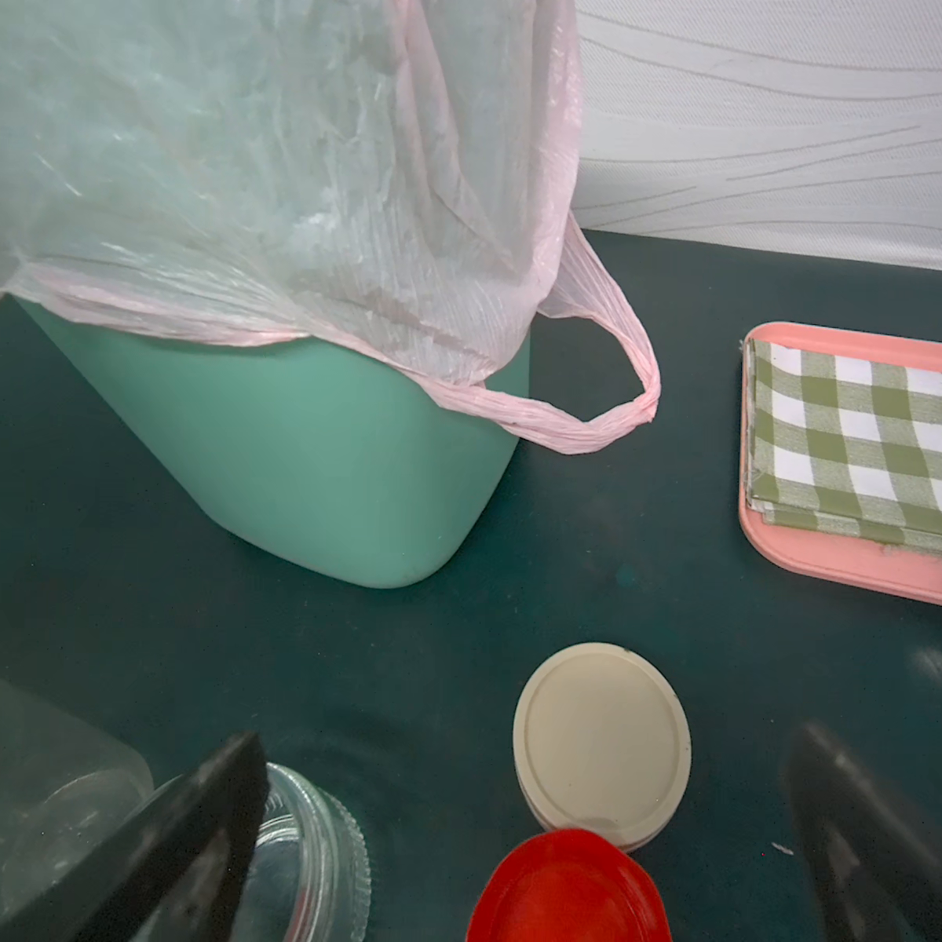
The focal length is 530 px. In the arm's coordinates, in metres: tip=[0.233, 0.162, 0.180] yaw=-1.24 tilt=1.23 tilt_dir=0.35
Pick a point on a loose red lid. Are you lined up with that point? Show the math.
Loose red lid: at (567, 890)
Going straight down, the gripper lands at: (541, 890)
Gap right in the picture ≈ 0.010 m
Gap up in the picture ≈ 0.000 m
Picture right, in the arm's axes = (cos(yaw), sin(yaw)) = (cos(-1.24), sin(-1.24)) = (0.325, -0.946)
Picture up, in the arm's axes = (-sin(yaw), cos(yaw)) = (0.946, 0.325)
Move = gap right · picture right + gap up · picture up = 0.010 · (0.325, -0.946) + 0.000 · (0.946, 0.325) = (0.003, -0.009) m
New position = tip + move = (0.233, 0.162) + (0.003, -0.009) = (0.236, 0.153) m
Length of the move = √(0.003² + (-0.009)²) = 0.009 m
Lined up (within 0.02 m)? 0.009 < 0.02, so yes
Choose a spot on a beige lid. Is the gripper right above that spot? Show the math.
Beige lid: at (603, 743)
Going straight down, the gripper lands at: (541, 890)
Gap right in the picture ≈ 0.029 m
Gap up in the picture ≈ 0.050 m
Picture right, in the arm's axes = (cos(yaw), sin(yaw)) = (cos(-1.24), sin(-1.24)) = (0.325, -0.946)
Picture up, in the arm's axes = (-sin(yaw), cos(yaw)) = (0.946, 0.325)
Move = gap right · picture right + gap up · picture up = 0.029 · (0.325, -0.946) + 0.050 · (0.946, 0.325) = (0.057, -0.011) m
New position = tip + move = (0.233, 0.162) + (0.057, -0.011) = (0.290, 0.151) m
Length of the move = √(0.057² + (-0.011)²) = 0.058 m
Lined up (within 0.02 m)? 0.058 ≥ 0.02, so no
